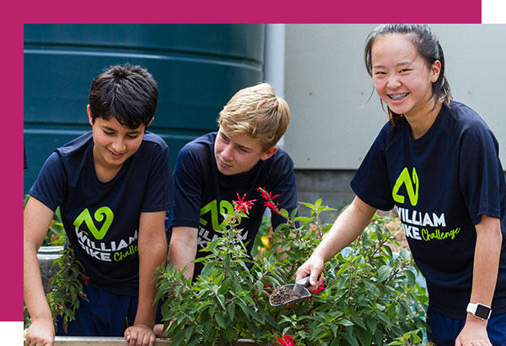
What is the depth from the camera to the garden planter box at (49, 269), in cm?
362.3
